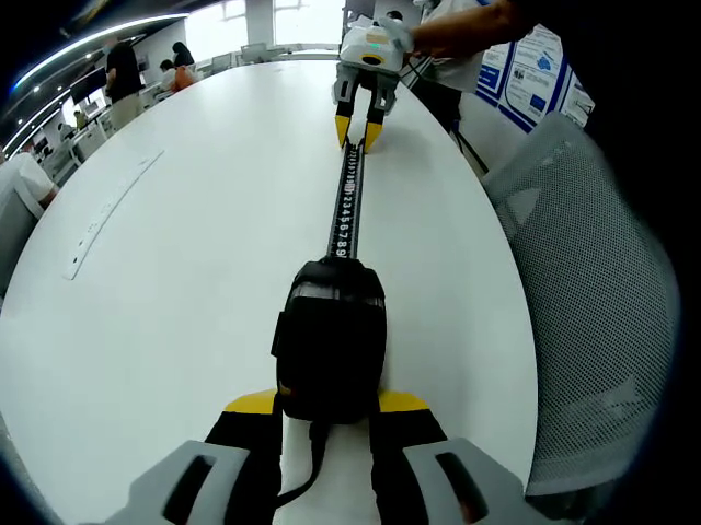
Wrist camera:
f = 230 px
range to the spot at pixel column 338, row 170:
0.273 m
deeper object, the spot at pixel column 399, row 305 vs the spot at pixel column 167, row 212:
the spot at pixel column 167, row 212
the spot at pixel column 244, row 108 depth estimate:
0.425 m
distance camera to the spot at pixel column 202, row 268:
0.194 m
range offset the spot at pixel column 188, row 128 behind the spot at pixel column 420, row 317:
0.213 m
